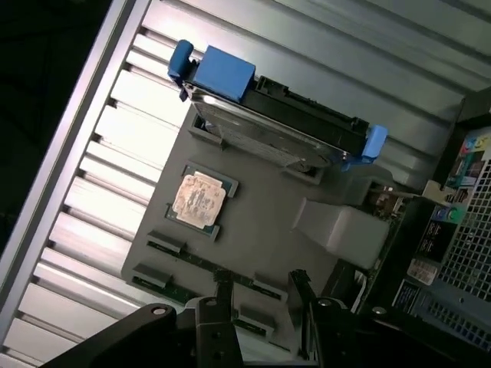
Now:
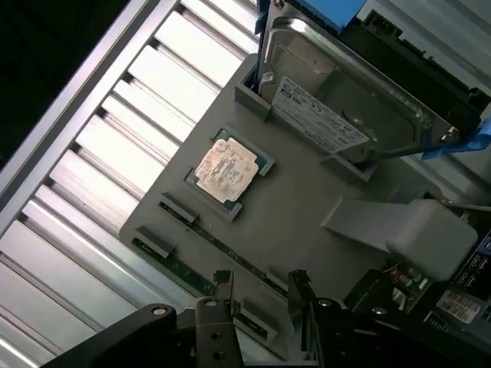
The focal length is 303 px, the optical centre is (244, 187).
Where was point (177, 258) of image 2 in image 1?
[175, 284]
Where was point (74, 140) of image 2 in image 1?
[63, 202]
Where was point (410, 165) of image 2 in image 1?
hidden
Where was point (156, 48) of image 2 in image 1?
[115, 106]
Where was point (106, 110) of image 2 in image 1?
[84, 170]
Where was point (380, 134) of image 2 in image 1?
[304, 157]
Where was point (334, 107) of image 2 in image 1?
[263, 142]
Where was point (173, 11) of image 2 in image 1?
[122, 70]
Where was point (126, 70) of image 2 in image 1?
[94, 132]
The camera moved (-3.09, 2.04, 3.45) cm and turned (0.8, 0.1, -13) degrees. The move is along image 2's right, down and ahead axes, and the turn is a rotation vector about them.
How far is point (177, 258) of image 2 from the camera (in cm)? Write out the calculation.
In image 1: (175, 284)
Lens distortion: small
With the camera's turn undone = (175, 284) rotated by (-0.8, -0.1, 13) degrees = (154, 271)
Disparity in x = 154 - 177 = -23 px
Pixels from centre = 154 - 244 = -90 px
Depth = (focal length × move right - pixels from centre × move ahead) / disparity = (303 × (-3.09) - (-90) × 3.45) / (-23) = (-936.27 - (-310.5)) / (-23) = -625.77 / (-23) = 27.2 cm
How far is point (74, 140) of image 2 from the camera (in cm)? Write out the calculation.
In image 1: (63, 202)
Lens distortion: small
With the camera's turn undone = (63, 202) rotated by (-0.8, -0.1, 13) degrees = (63, 165)
Disparity in y = 165 - 140 = 25 px
Pixels from centre = 165 - 187 = -22 px
Depth = (focal length × move down - pixels from centre × move ahead) / disparity = (303 × 2.04 - (-22) × 3.45) / 25 = (618.12 - (-75.9)) / 25 = 694.02 / 25 = 27.8 cm
